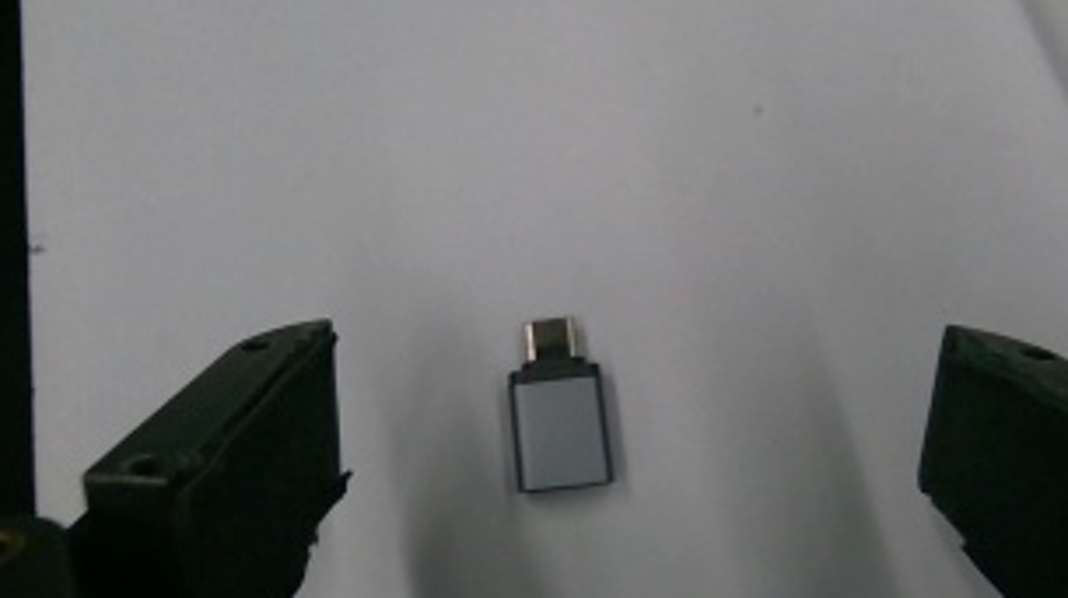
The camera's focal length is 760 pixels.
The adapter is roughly 1.3 cm across.
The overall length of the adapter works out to 2.6 cm.
